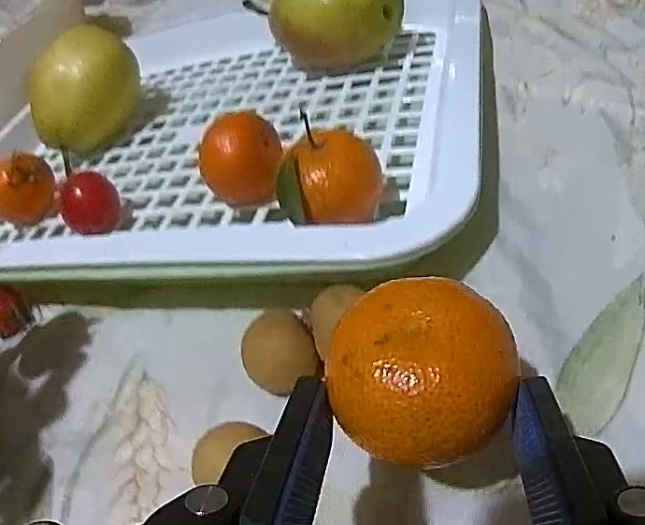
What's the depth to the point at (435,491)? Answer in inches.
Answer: 5.6 in
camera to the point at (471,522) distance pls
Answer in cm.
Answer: 13.2 cm
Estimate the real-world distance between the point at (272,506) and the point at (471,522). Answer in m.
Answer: 0.077 m
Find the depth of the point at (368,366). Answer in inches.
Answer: 4.3 in
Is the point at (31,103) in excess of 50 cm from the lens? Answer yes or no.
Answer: no
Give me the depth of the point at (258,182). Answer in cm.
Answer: 22.9 cm
